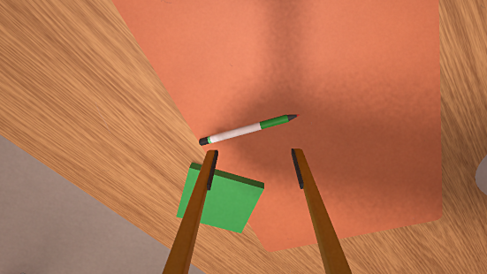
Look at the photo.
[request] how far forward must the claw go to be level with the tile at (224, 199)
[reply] ~2.6cm.
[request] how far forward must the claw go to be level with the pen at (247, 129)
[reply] ~2.6cm.
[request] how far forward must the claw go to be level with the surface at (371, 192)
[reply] ~2.7cm.
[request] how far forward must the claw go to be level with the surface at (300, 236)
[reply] ~3.0cm.
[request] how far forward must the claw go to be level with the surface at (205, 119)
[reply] ~3.5cm.
